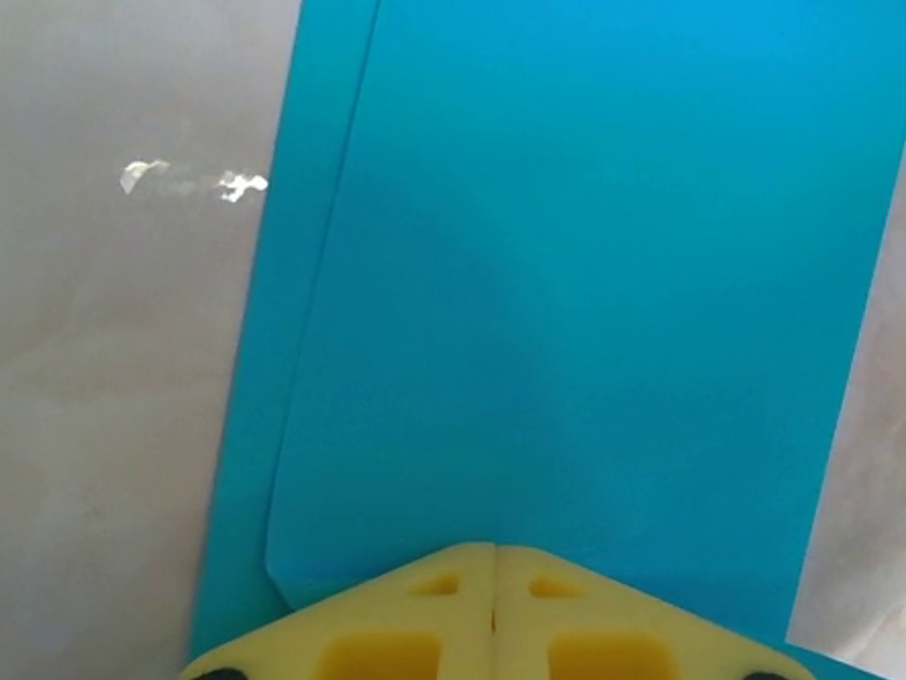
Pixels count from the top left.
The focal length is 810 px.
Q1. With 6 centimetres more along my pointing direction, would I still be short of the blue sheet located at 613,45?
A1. No.

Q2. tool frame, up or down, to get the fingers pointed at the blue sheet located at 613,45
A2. Up.

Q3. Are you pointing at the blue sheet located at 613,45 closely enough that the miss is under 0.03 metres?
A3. No.

